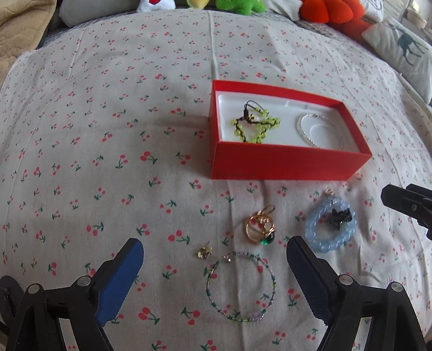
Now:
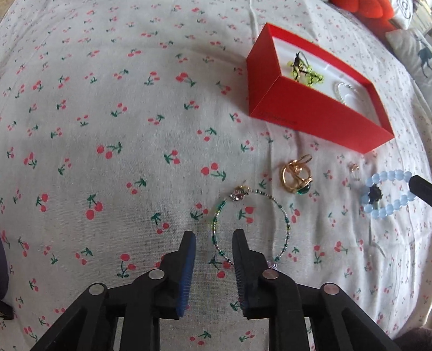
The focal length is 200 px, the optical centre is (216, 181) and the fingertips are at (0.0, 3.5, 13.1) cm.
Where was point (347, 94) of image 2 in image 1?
[314, 125]
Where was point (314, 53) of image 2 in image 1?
[269, 94]
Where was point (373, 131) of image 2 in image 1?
[345, 158]
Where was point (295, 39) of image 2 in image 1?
[246, 86]
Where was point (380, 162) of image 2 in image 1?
[368, 183]
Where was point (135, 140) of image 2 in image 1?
[112, 219]
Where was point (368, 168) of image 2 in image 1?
[353, 194]
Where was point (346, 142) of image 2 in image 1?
[319, 176]
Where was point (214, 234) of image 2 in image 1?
[183, 289]
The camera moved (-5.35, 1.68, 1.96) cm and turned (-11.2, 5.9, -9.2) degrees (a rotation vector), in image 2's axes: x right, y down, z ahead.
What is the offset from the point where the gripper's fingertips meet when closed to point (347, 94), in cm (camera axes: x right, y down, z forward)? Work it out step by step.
Match in image 1: (314, 125)
Lens distortion: too large to triangulate
Depth by eye ≈ 18.9 cm
Right of the camera ≈ 16.2 cm
Down from the camera ≈ -10.7 cm
Offset = (right, down, depth) - fingertips = (16.2, -10.7, 18.9) - (0.0, 3.5, 13.1) = (16.2, -14.2, 5.8) cm
Would closing now pinch that exact spot? no
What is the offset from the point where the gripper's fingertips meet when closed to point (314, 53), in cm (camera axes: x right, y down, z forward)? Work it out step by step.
Match in image 1: (269, 94)
Lens distortion: too large to triangulate
Depth by eye ≈ 17.6 cm
Right of the camera ≈ 11.4 cm
Down from the camera ≈ -15.0 cm
Offset = (right, down, depth) - fingertips = (11.4, -15.0, 17.6) - (0.0, 3.5, 13.1) = (11.4, -18.5, 4.5) cm
Would closing now pinch that exact spot? no
